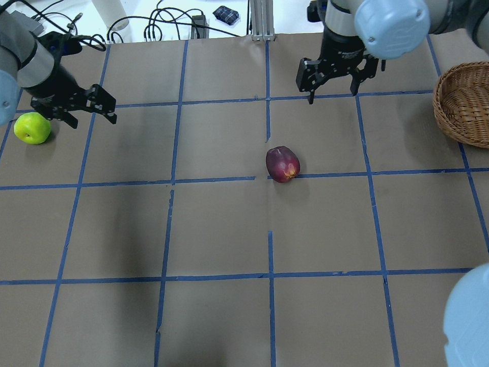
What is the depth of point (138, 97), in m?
1.01
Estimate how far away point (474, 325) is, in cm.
22.8
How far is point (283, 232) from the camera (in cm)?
82.5
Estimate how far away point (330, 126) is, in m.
0.94
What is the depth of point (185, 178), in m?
0.90
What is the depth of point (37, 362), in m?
0.74
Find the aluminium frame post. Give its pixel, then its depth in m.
(262, 21), 1.000 m
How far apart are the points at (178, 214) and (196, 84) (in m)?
0.39
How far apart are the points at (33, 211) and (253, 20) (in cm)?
76.5
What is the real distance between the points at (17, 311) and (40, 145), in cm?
42.5
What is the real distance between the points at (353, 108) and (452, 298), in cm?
76.3
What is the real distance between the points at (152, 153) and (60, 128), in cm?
28.0
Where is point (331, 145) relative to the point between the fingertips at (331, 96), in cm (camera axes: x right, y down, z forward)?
3.7, 8.1, 18.6
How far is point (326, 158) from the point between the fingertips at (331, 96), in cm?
20.8
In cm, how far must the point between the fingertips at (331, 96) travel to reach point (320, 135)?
21.1
